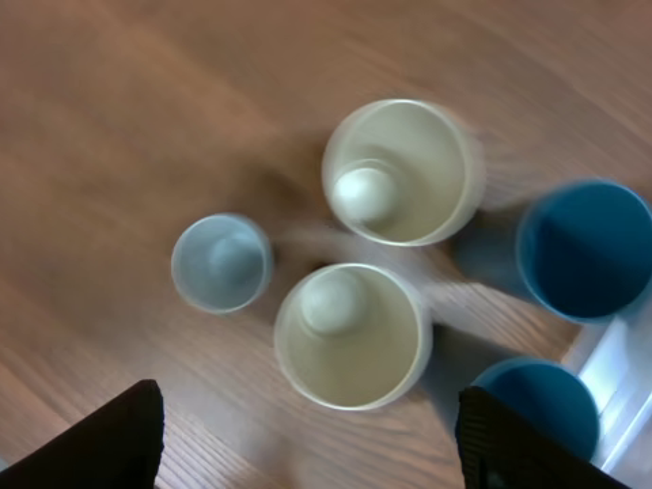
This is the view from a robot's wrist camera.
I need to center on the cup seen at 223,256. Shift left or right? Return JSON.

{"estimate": "left"}

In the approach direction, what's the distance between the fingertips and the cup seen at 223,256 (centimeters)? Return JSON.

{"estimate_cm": 31.7}

